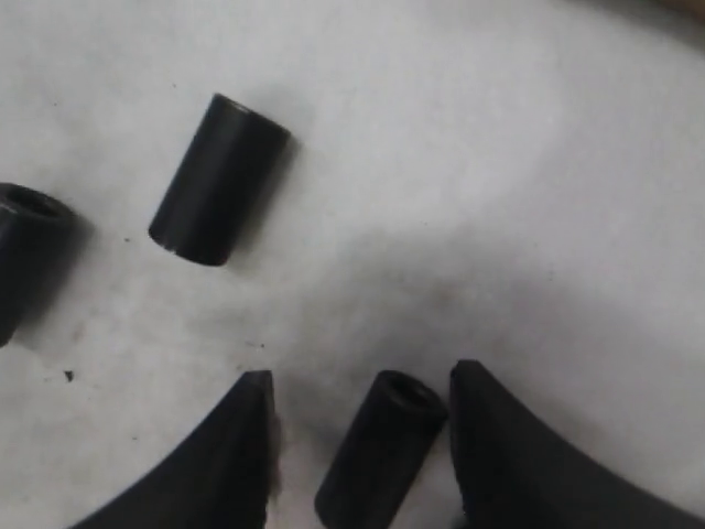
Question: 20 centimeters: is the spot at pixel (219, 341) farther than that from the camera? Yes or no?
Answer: No

